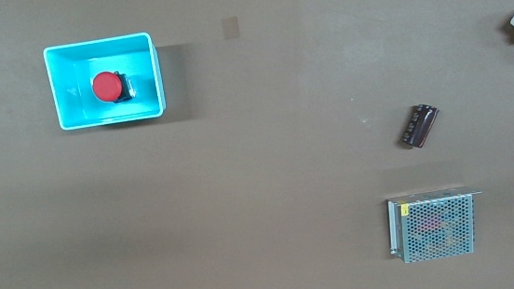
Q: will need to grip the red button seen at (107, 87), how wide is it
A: About 0.039m
